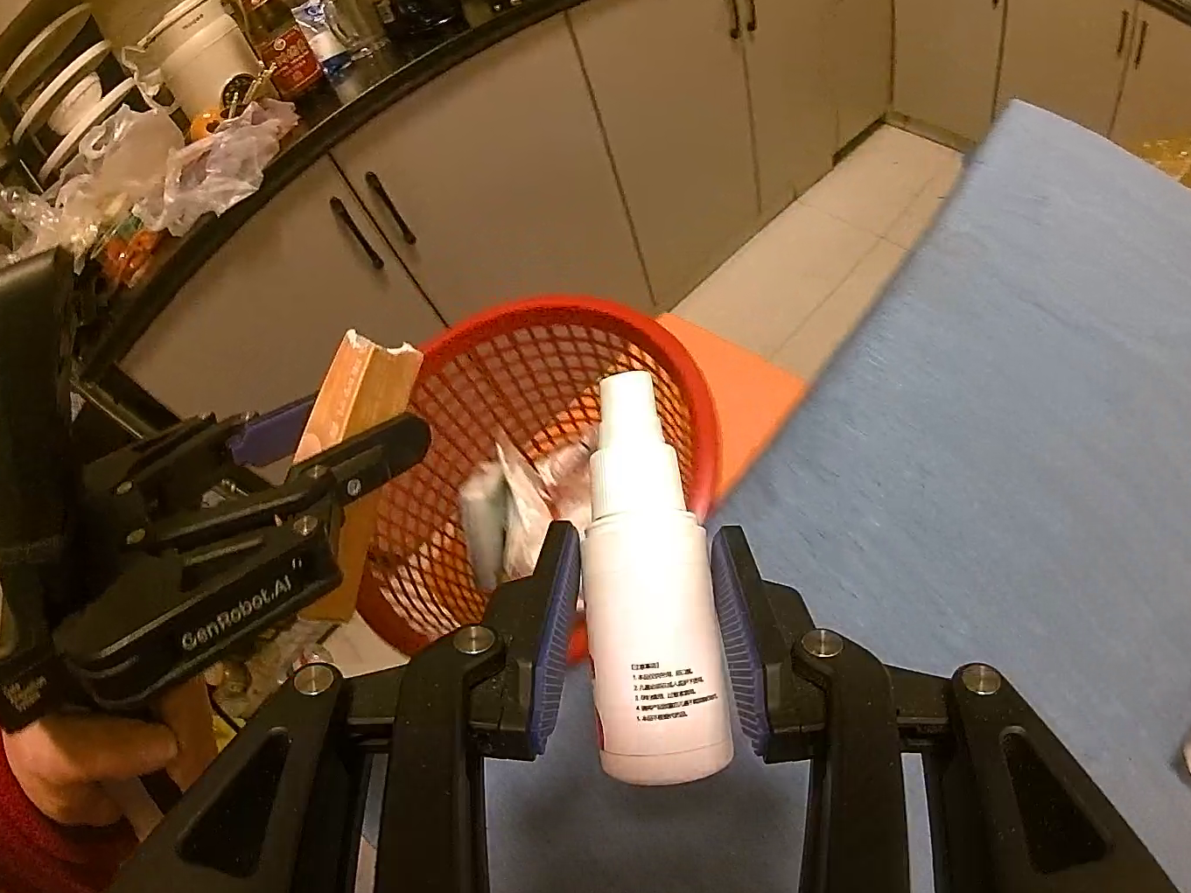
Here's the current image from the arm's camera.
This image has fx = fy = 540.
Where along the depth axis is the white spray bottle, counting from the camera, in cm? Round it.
That's 11 cm.

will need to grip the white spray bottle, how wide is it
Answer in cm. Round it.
Roughly 3 cm.

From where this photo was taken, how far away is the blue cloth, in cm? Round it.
Roughly 20 cm.

